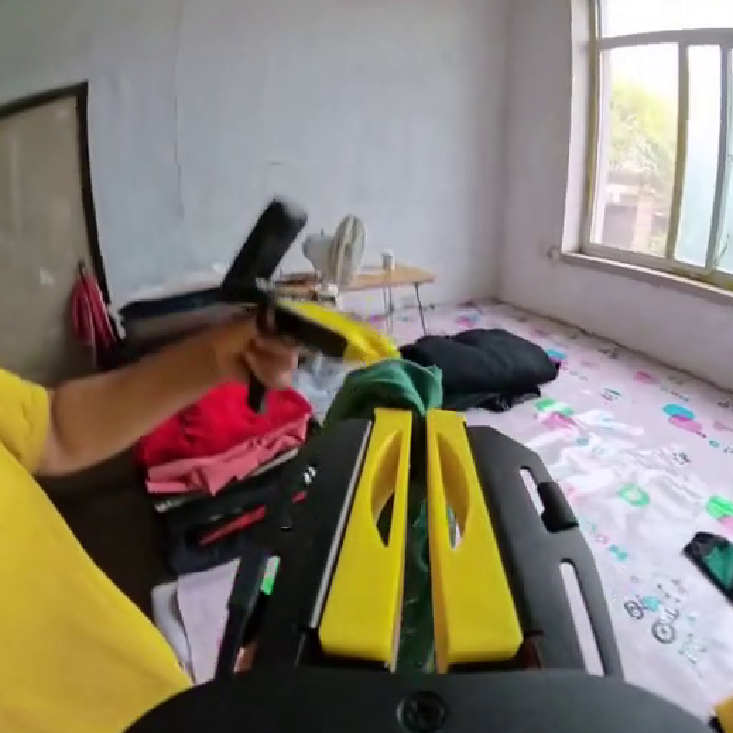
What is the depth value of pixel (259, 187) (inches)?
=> 94.4 inches
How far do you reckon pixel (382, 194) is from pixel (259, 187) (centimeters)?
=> 88.6 centimeters
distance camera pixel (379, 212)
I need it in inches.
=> 110.6 inches
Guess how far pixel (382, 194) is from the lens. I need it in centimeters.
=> 276.9 centimeters
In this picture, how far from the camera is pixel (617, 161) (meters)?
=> 2.358 meters
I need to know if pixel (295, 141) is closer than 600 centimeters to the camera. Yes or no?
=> yes
